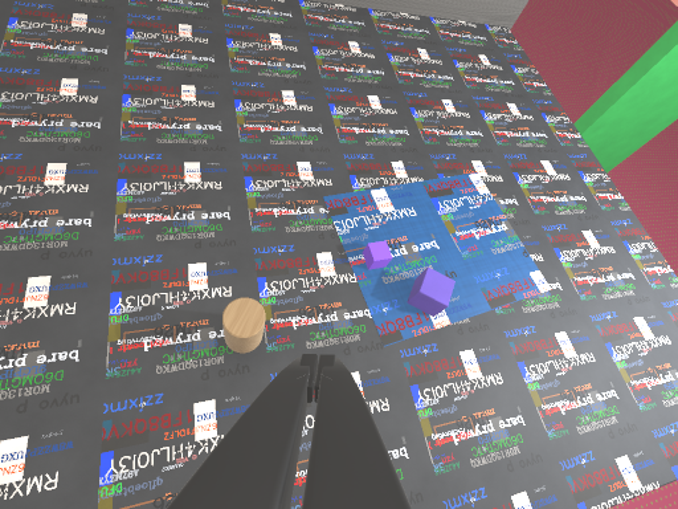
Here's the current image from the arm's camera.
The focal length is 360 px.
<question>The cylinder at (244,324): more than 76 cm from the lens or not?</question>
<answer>No.</answer>
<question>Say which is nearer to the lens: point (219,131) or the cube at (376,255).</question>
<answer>That would be the cube at (376,255).</answer>
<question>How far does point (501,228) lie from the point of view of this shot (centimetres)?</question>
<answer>60.1 cm or so.</answer>
